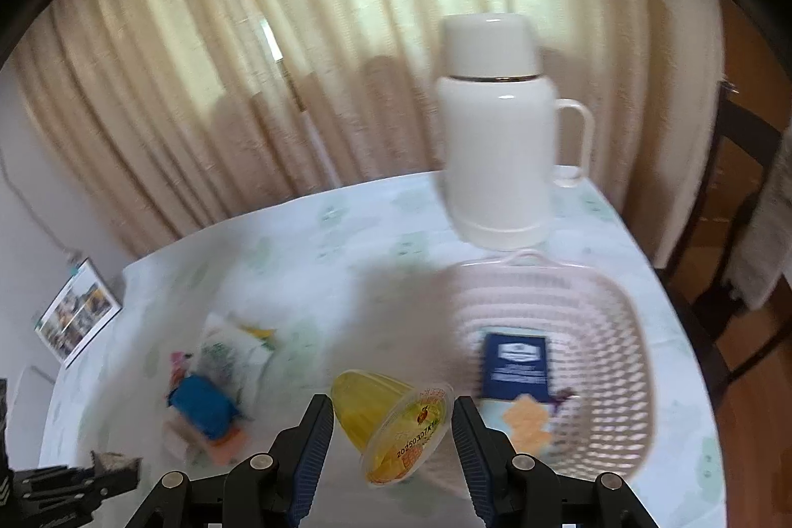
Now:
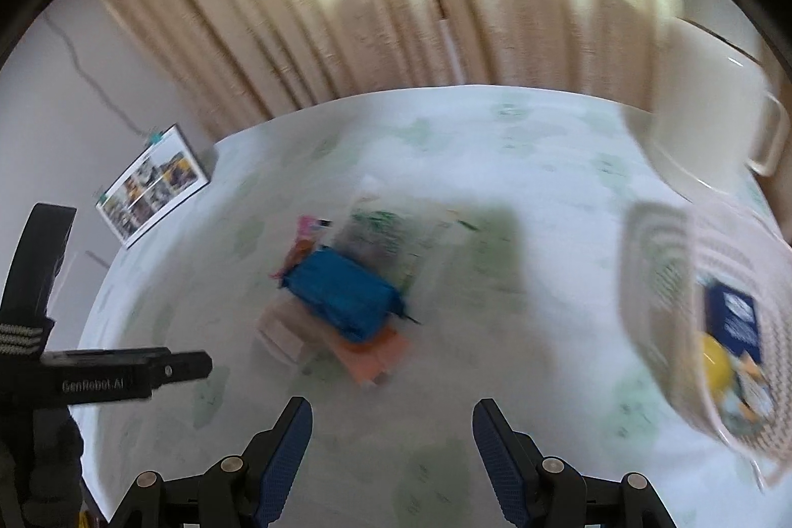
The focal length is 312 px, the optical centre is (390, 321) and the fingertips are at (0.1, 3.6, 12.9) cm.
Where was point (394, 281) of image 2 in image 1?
[230, 394]
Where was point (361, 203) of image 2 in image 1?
[209, 337]
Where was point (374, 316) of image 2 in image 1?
[219, 421]
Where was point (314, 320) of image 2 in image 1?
[191, 427]
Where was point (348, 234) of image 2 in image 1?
[202, 363]
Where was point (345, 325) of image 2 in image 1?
[205, 430]
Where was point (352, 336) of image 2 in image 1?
[209, 436]
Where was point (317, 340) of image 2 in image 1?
[196, 441]
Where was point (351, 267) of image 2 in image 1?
[205, 388]
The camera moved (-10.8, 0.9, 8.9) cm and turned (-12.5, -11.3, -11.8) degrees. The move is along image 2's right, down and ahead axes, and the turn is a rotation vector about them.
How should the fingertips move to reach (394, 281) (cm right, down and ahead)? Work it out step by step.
Match in image 1: (230, 394)
Lens distortion: too large to triangulate
Estimated depth ≈ 22.3 cm
Right of the camera = (x − centre x) × depth ÷ focal length = (394 − 390) × 22.3 ÷ 312 = 0.3 cm
Down from the camera = (y − centre y) × depth ÷ focal length = (281 − 321) × 22.3 ÷ 312 = -2.9 cm
From the fingertips = (right, down, depth) − fingertips = (0.3, -2.9, 22.3) − (0.1, 3.6, 12.9) = (0.2, -6.5, 9.4) cm
Between the fingers? no
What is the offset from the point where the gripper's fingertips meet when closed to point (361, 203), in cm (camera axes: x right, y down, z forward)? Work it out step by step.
Match in image 1: (209, 337)
Lens distortion: too large to triangulate
Estimated depth ≈ 23.9 cm
Right of the camera ≈ -2.3 cm
Down from the camera ≈ -9.5 cm
From the fingertips = (right, down, depth) − fingertips = (-2.3, -9.5, 23.9) − (0.1, 3.6, 12.9) = (-2.4, -13.1, 11.0) cm
Between the fingers? no
